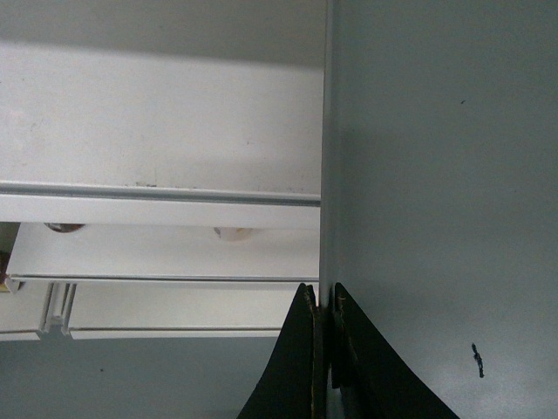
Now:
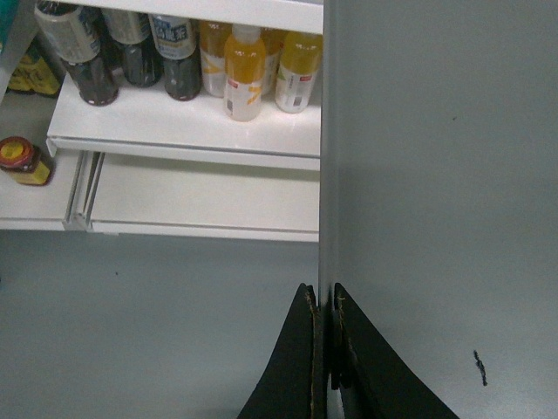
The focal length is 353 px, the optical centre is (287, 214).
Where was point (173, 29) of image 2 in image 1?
hidden
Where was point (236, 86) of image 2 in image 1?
hidden
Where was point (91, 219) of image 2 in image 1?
[70, 327]
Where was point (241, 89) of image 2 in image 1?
hidden
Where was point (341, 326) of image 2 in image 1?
on the gripper
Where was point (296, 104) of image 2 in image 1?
hidden
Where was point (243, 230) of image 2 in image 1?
[241, 331]
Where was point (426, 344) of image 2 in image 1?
moved
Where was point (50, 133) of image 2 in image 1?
[8, 272]
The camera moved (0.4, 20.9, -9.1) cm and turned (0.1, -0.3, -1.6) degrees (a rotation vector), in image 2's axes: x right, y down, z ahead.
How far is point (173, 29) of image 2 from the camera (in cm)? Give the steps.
Match in image 1: hidden, so can't triangulate
Depth by eye ~ 50.8 cm
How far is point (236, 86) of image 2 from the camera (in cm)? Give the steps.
Match in image 1: hidden, so can't triangulate
Depth by eye ~ 56.3 cm
